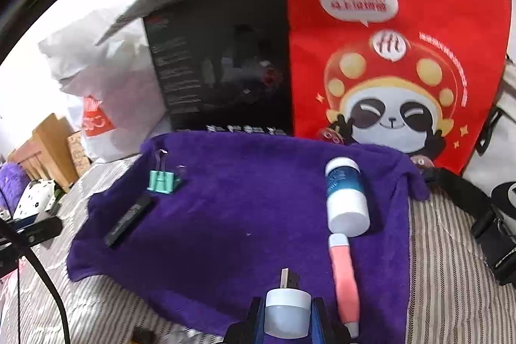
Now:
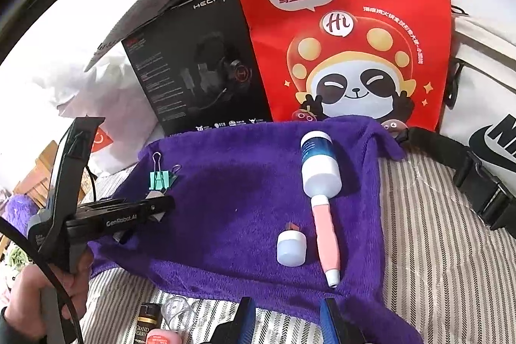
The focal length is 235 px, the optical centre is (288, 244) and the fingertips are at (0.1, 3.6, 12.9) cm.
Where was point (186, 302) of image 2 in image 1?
[185, 335]
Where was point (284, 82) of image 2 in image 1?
[316, 96]
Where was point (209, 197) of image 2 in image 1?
[218, 212]
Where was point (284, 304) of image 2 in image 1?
out of view
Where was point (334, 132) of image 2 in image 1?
[362, 161]
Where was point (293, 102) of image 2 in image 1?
[322, 119]
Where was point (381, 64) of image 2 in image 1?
[424, 97]
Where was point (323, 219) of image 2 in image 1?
[343, 263]
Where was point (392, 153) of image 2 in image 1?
[417, 193]
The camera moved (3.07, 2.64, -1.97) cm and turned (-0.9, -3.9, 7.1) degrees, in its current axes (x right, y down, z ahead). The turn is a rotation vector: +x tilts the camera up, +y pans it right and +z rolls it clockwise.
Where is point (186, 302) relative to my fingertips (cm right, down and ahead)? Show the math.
Same point in image 1: (185, 335)
Lens distortion: too large to triangulate
Depth by eye ~ 19.6 cm
Right of the camera ~ -9.3 cm
Down from the camera ~ 5.3 cm
From the fingertips = (right, down, depth) - fingertips = (-9.3, 5.3, 19.6) - (0.1, 3.6, 12.9) = (-9.4, 1.7, 6.7) cm
Between the fingers? no
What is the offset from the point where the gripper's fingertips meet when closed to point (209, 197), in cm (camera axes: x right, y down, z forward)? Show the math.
Same point in image 1: (218, 212)
Lens distortion: too large to triangulate
Depth by eye ~ 25.8 cm
Right of the camera ~ -9.1 cm
Down from the camera ~ -5.5 cm
From the fingertips = (right, down, depth) - fingertips = (-9.1, -5.5, 25.8) - (0.1, 3.6, 12.9) = (-9.2, -9.1, 12.9) cm
Between the fingers? no
